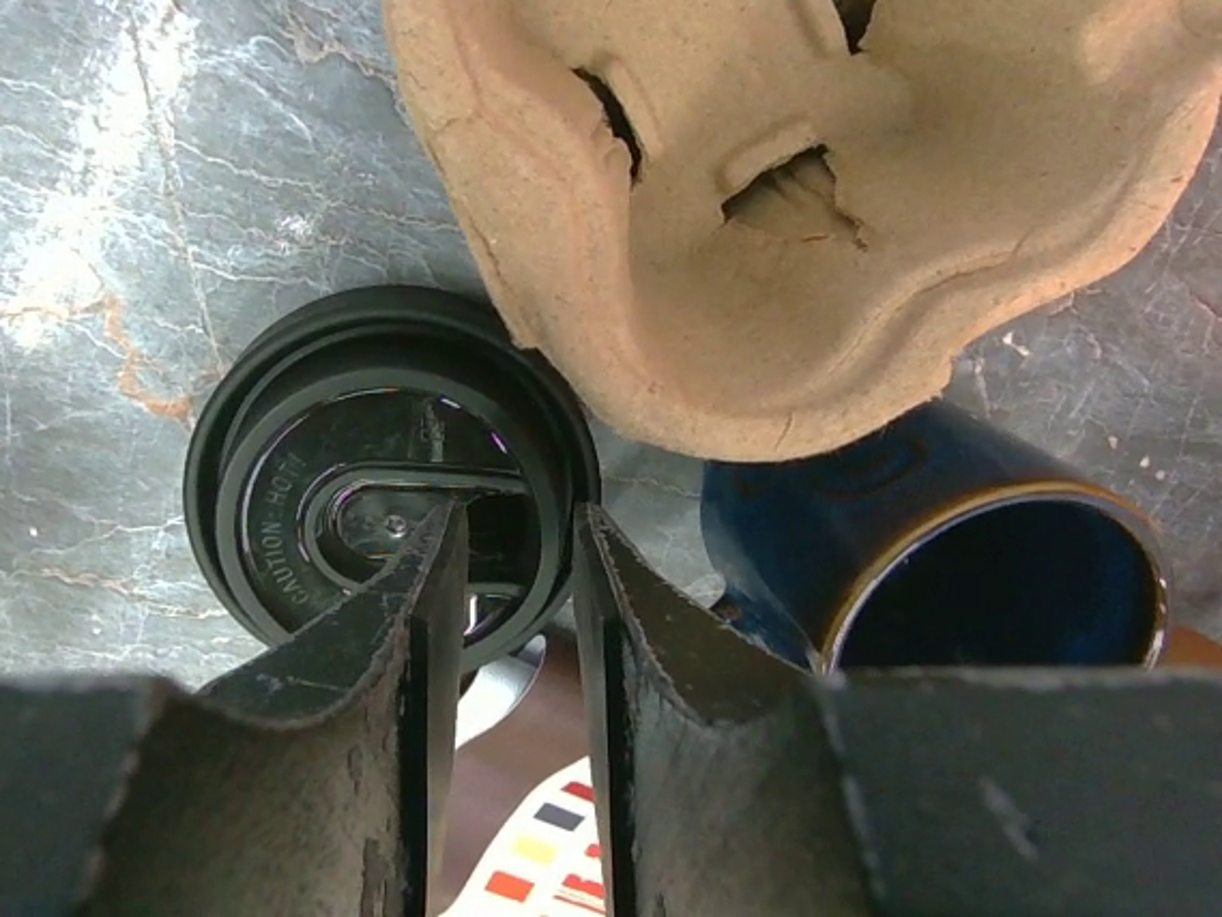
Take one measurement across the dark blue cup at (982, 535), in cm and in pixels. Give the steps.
Actual size ≈ 7.9 cm
Opposite edges: (707, 539), (1152, 533)
Size in the image = √((1152 - 707)² + (539 - 533)²) = 445 px
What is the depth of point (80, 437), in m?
0.187
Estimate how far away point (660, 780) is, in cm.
6.2
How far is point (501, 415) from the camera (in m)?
0.165
